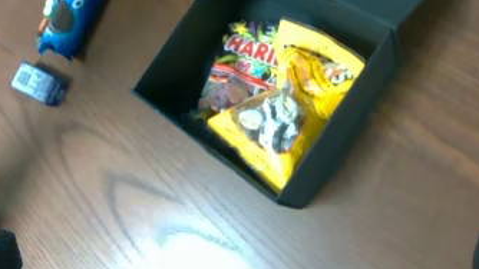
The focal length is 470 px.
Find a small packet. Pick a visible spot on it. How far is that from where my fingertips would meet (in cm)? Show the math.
Where the fingertips would meet: at (239, 263), depth: about 9.5 cm
Small packet: at (271, 125), depth: about 42.4 cm
Forward = object depth - fingertip depth = 42.4 - 9.5 = 32.9 cm
Right of the fingertips: about 2.8 cm
Down from the fingertips: about -0.6 cm
Distance = sqrt(forward^2 + right^2 + down^2) = sqrt(32.9^2 + 2.8^2 + (-0.6)^2) = 33.0 cm
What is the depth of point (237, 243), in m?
0.478
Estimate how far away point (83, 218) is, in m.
0.557
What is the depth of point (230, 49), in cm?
52.7
